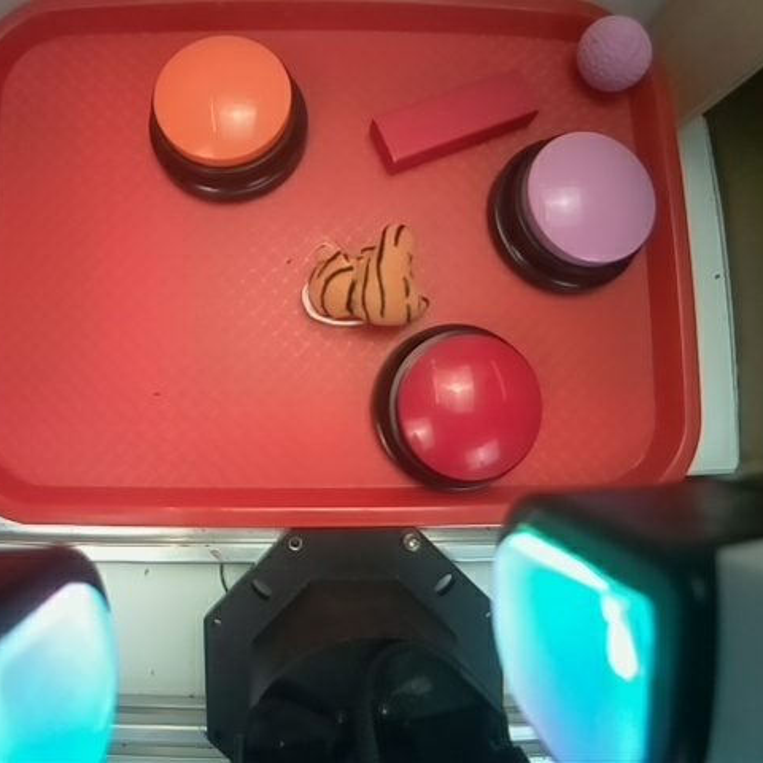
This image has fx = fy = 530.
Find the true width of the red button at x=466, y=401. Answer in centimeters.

Looks like 7.4cm.

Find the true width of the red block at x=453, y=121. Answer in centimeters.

Looks like 3.2cm.

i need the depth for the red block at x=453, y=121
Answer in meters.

Looks like 0.282m.

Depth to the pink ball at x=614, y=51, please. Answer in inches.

That's 10.8in.

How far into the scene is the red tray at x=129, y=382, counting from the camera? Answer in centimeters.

I'd say 28.1cm.

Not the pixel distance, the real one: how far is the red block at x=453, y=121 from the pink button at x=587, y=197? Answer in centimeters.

My estimate is 8.3cm.

